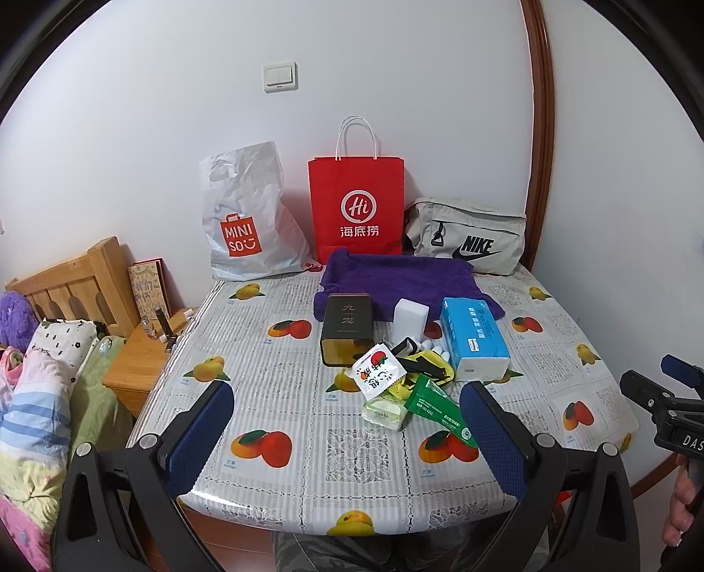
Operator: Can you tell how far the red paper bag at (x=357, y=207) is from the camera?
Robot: The red paper bag at (x=357, y=207) sits about 62.5 cm away.
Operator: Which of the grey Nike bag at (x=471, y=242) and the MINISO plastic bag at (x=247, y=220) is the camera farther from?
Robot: The grey Nike bag is further.
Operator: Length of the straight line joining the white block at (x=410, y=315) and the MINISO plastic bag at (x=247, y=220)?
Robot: About 39.0 cm.
